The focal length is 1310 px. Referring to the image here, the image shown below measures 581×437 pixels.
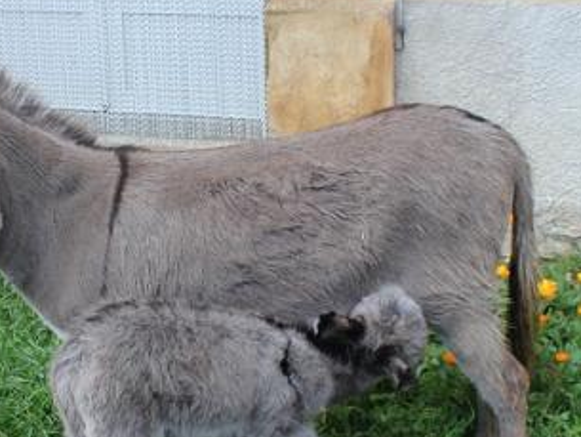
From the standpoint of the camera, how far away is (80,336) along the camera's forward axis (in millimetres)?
3472

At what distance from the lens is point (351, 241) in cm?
382

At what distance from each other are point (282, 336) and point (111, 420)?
0.54 metres

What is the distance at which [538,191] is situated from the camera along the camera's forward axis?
5.78 m

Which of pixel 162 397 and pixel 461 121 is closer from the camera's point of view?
pixel 162 397

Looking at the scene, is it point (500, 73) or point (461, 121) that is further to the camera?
point (500, 73)

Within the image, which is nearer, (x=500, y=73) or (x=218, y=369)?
(x=218, y=369)

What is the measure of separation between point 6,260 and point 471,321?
1.39m

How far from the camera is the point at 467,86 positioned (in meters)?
5.76

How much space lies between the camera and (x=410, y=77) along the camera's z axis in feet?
19.1

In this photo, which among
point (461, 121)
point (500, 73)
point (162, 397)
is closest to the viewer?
point (162, 397)

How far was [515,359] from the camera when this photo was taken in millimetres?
4063

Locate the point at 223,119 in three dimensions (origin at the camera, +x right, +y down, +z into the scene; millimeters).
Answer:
(-315, -465, 6199)

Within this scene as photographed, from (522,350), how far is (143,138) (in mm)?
2733

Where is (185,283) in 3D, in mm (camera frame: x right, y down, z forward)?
(-299, 185, 3739)

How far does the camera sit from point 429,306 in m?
3.89

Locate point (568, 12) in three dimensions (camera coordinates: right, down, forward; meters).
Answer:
(1.15, -0.85, 5.55)

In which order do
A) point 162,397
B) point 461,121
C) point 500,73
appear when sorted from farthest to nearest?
point 500,73, point 461,121, point 162,397

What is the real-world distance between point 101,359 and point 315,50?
272cm

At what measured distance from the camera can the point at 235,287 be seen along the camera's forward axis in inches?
148

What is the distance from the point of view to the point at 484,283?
3.95 meters

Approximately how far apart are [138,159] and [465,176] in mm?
984

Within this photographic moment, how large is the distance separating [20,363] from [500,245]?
175 cm
